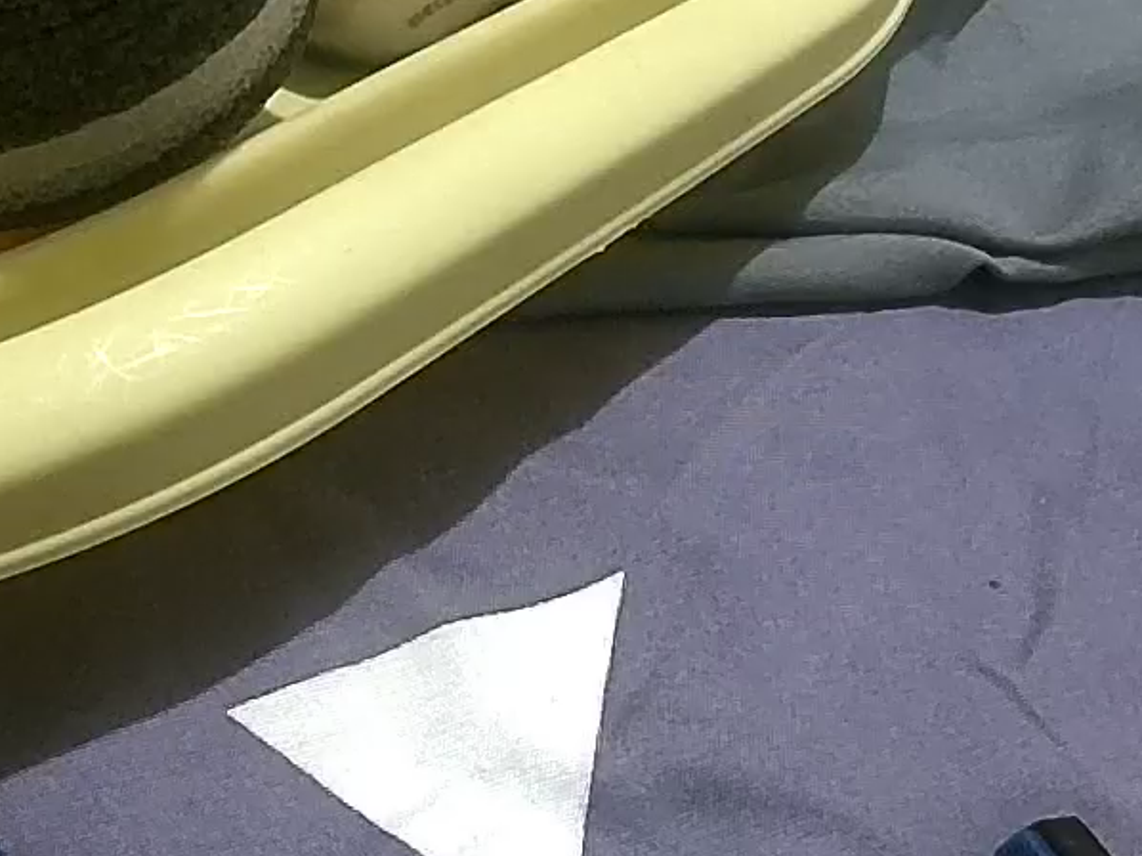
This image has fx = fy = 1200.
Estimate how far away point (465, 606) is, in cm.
11.3
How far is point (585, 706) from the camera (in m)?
0.107
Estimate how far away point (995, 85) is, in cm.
17.5
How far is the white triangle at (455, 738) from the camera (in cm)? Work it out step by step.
True size ≈ 3.3 cm
Edge pixels: (234, 707), (596, 758)
Size in pixels = √((596 - 234)² + (758 - 707)²) = 366 px
Depth = focal length · true size / size in pixels = 1200 · 3.3 / 366 = 10.8 cm
